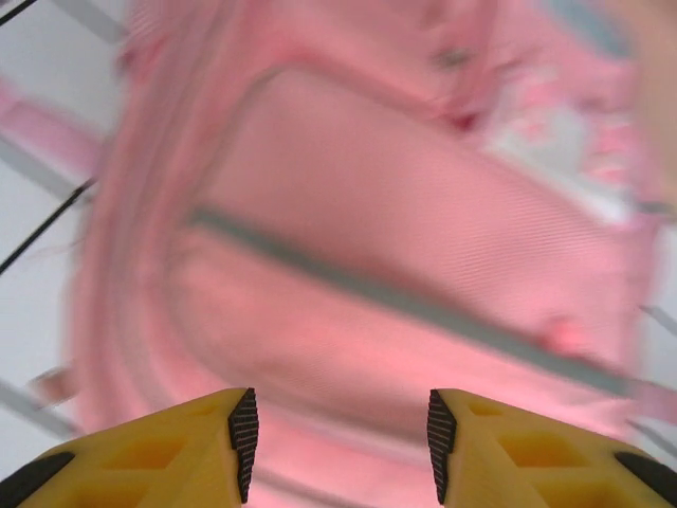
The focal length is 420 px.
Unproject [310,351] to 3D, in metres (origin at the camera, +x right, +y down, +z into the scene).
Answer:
(-0.011, 0.040, 0.175)

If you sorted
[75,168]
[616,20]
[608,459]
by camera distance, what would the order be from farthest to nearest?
[616,20]
[75,168]
[608,459]

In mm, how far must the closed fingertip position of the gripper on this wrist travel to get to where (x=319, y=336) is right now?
83

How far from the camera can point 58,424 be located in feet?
0.700

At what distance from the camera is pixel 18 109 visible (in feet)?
0.789

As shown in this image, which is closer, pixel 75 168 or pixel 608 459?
pixel 608 459

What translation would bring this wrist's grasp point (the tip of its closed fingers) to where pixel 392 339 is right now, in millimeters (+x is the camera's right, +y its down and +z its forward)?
(23, 2, 88)

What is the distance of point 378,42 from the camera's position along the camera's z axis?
221mm

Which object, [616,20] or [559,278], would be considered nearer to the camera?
[559,278]

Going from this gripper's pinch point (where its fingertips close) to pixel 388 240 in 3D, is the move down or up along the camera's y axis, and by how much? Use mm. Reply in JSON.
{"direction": "up", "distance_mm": 41}

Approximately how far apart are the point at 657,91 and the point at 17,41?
47.2cm

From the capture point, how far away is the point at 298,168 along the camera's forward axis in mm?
191

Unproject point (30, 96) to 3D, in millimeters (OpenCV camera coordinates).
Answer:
(-181, -94, 244)

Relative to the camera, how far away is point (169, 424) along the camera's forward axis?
7.2 centimetres

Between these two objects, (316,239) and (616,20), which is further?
(616,20)

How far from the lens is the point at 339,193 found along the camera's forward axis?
19.2cm

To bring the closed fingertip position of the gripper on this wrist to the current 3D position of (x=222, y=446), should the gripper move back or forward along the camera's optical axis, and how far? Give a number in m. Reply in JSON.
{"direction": "back", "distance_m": 0.025}

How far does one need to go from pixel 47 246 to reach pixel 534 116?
11.35 inches

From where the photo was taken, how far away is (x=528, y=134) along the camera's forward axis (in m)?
0.240

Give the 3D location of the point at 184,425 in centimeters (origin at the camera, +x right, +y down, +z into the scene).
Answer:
(-2.6, 2.9, 7.2)

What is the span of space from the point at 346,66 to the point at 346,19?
0.028 meters

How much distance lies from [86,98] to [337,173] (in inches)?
6.90

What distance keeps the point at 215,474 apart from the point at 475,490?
0.137 ft

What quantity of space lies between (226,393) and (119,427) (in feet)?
0.069

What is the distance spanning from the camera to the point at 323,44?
0.211 m

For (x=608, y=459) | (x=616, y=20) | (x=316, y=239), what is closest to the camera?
(x=608, y=459)

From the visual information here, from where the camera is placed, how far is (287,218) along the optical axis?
7.27 inches
